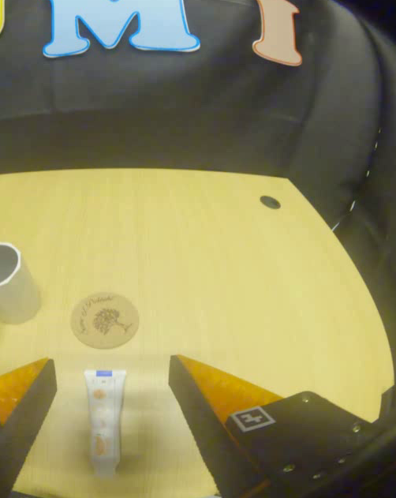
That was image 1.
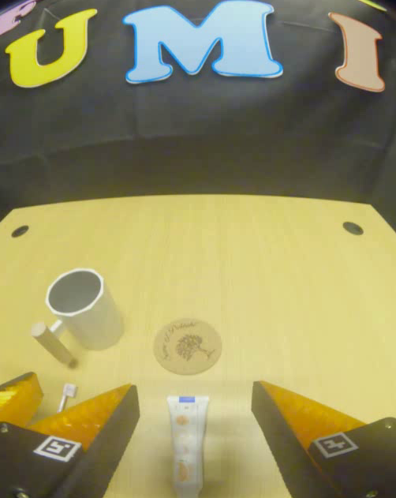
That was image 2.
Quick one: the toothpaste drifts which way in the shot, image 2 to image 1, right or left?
left
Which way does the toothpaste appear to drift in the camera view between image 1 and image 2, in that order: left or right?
right
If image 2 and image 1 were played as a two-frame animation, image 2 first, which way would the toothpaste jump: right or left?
left
